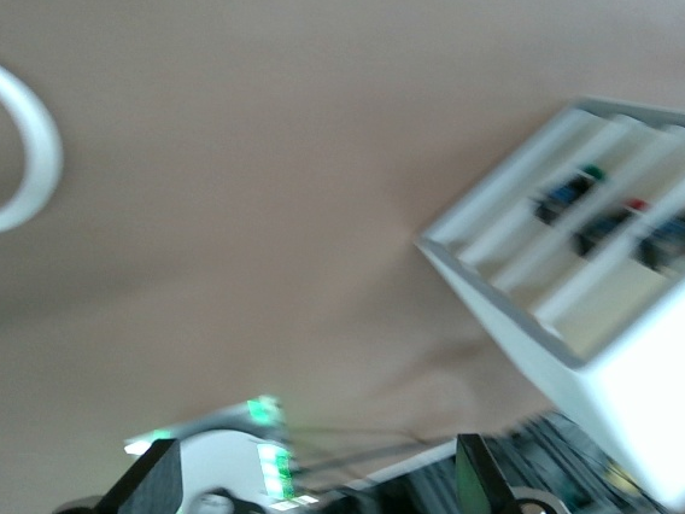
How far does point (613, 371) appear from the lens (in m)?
0.367

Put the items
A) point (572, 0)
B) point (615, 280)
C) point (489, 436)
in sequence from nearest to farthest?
point (615, 280) < point (572, 0) < point (489, 436)

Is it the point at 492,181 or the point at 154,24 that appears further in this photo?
the point at 492,181

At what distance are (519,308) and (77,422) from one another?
535 mm

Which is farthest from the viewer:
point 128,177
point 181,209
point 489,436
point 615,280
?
point 489,436

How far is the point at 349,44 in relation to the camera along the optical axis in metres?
0.479

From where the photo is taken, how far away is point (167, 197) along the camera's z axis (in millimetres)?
489

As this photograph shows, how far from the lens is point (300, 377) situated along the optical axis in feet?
2.140

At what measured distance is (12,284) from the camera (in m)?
0.477

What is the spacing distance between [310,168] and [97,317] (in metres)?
0.290

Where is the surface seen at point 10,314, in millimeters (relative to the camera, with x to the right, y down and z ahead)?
(-347, 60, 489)

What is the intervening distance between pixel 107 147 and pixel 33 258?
13.9cm

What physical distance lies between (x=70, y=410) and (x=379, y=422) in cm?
43.9

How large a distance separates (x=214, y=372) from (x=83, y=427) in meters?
0.170

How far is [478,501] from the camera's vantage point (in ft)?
0.393

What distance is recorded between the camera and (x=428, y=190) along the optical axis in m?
0.585

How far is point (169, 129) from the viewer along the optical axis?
461 millimetres

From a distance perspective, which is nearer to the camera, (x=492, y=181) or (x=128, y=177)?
(x=128, y=177)

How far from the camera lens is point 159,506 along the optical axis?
13.3 centimetres

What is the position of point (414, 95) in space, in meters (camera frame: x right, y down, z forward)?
(0.080, -0.179, 0.524)

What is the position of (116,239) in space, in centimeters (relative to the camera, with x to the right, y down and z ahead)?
(-23.6, -1.8, 49.1)

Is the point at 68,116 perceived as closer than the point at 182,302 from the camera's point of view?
Yes

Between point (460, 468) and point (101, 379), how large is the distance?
1.752 ft
